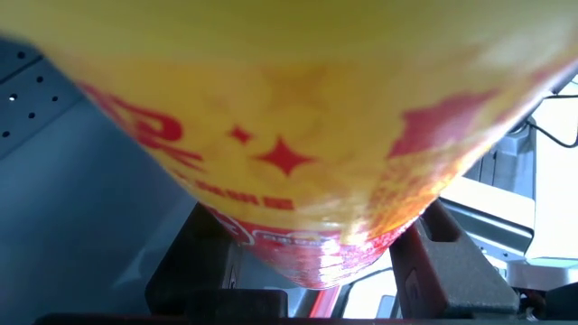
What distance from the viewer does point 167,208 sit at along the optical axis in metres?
0.247

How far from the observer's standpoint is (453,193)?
46.7 cm

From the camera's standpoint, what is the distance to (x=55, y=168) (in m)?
0.251

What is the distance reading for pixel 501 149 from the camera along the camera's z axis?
19.76 inches

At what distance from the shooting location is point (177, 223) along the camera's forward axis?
0.790 ft
